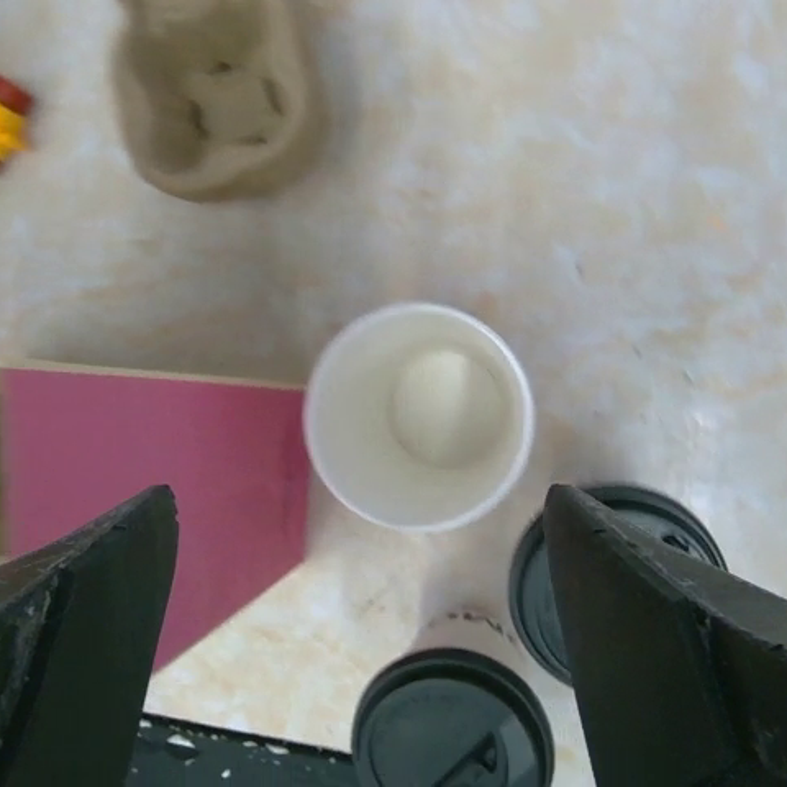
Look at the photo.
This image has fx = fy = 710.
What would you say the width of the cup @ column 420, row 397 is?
I'd say 8.9 centimetres.
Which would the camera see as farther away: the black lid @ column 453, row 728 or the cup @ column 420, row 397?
The cup, I'd say.
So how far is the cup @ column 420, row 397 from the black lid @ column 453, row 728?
About 18.5 centimetres, straight-line.
